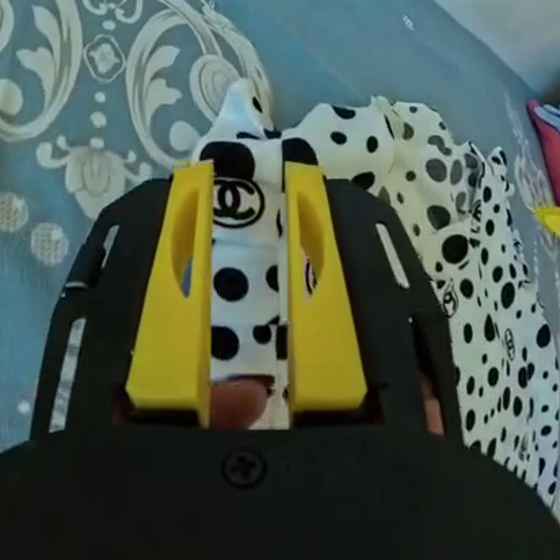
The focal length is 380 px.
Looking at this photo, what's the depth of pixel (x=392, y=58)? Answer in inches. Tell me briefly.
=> Somewhere near 14.7 inches.
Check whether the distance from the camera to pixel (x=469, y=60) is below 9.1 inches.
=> no
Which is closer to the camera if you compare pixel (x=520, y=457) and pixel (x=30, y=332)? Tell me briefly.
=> pixel (x=30, y=332)
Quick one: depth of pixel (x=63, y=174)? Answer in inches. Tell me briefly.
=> Looks like 6.6 inches.
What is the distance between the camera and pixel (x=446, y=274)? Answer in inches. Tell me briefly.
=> 14.5 inches or so.
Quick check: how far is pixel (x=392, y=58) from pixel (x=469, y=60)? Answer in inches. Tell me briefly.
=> Best guess: 12.0 inches.
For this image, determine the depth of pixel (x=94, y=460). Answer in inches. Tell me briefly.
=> Around 2.1 inches.
